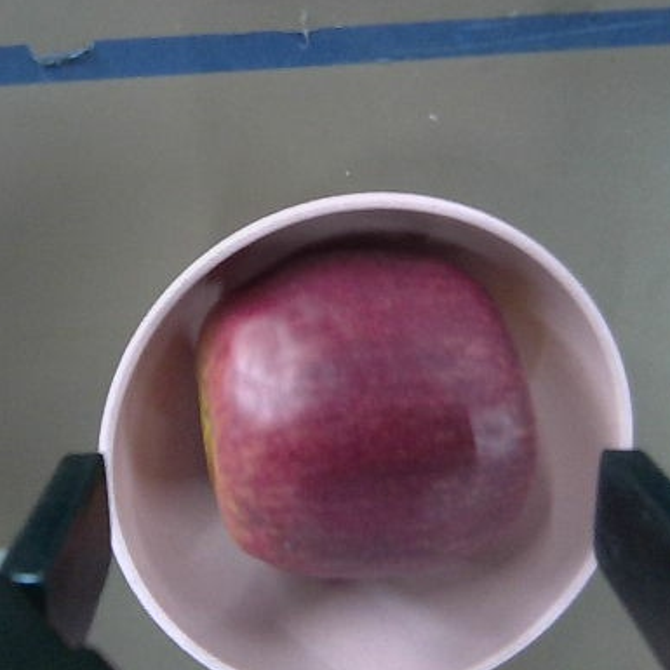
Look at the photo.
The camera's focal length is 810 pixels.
**how far sideways is the dark red apple at x=368, y=408 from the tool tip**
4 mm right

**Lateral offset, tool tip to the bowl at x=294, y=637?**
11 mm left

**How much should the hand move up or down, in its own frame, to line up with the bowl at x=294, y=637?
A: 57 mm down
B: 57 mm up**
A

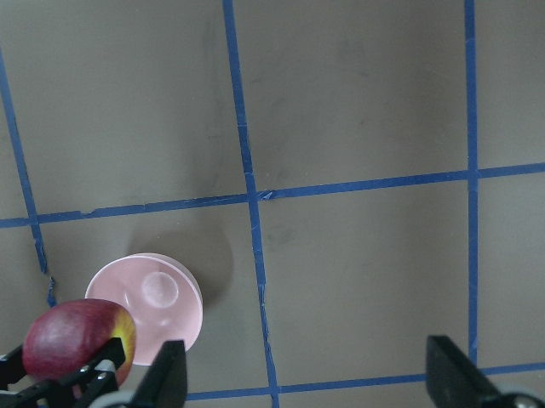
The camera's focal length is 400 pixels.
**how far sideways is the dark red apple at x=63, y=339 from the tool tip
A: 171 mm left
B: 171 mm right**
A

**Lateral offset, tool tip to the bowl at x=152, y=285?
A: 154 mm right
B: 154 mm left**
B

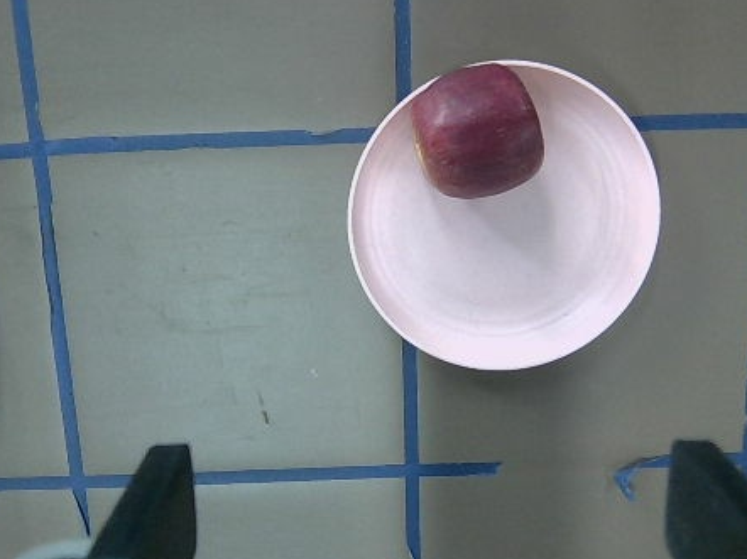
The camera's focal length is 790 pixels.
**how far sideways is the dark red apple at x=477, y=120 from the tool tip
A: 40 mm left
B: 40 mm right**
B

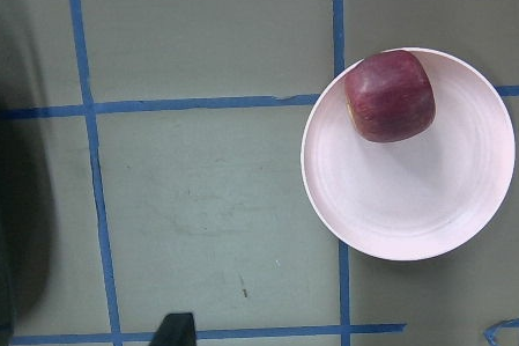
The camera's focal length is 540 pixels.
**how far sideways is the dark red apple at x=390, y=94 from the tool tip
A: 40 mm right
B: 40 mm left**
A

